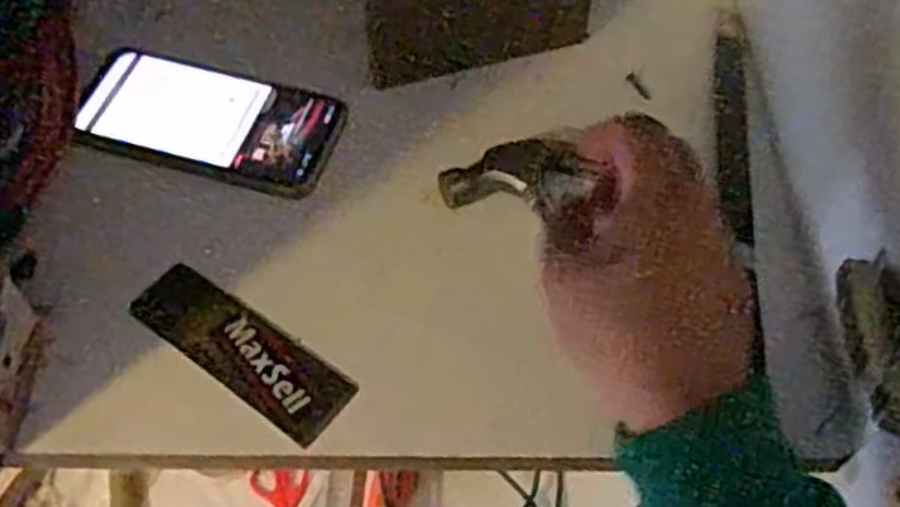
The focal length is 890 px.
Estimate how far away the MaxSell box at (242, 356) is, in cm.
48.9
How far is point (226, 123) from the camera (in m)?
0.556
